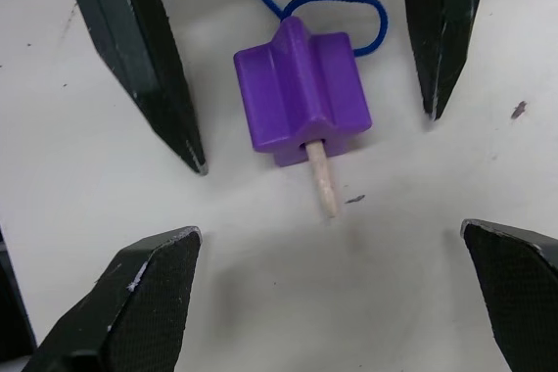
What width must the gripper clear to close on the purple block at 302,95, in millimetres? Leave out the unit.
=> 32
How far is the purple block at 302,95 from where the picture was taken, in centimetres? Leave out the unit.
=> 9.6
